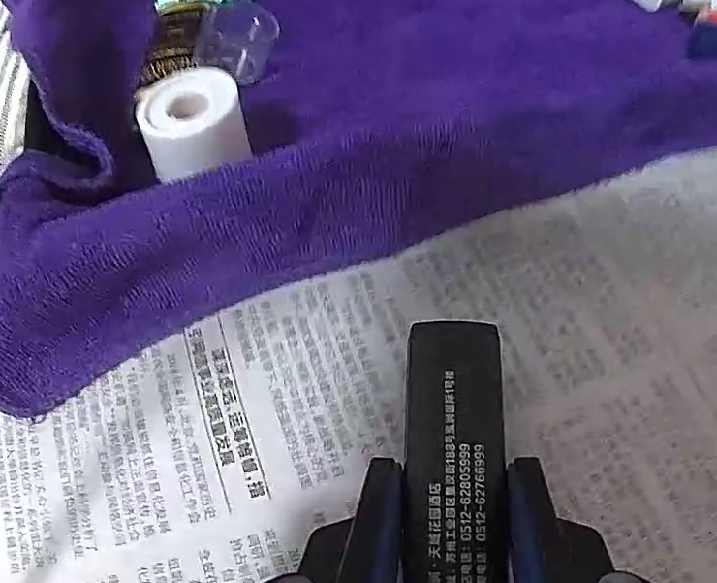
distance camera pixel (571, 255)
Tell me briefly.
The range from the camera to pixel (571, 255) is 16.5 centimeters.

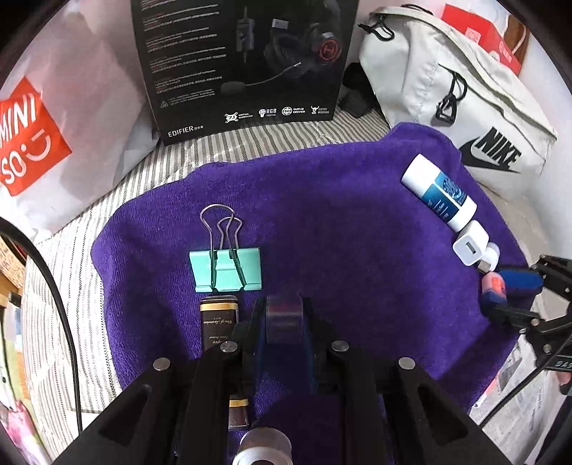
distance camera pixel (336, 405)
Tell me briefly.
The range from the camera to pixel (336, 405) is 10.2 centimeters.

